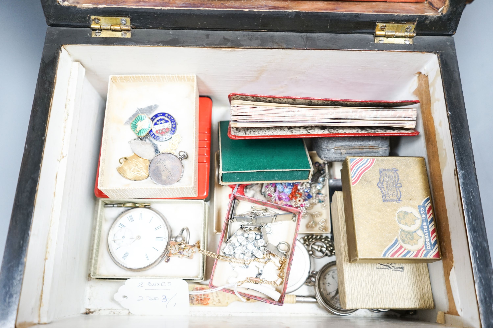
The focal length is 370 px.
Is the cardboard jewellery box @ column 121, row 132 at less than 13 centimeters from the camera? No
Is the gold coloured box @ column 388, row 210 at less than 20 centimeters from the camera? No
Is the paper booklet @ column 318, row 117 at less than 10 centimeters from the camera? No
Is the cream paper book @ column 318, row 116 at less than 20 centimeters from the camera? No
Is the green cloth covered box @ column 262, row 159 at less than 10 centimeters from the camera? No
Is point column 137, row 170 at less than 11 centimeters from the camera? No
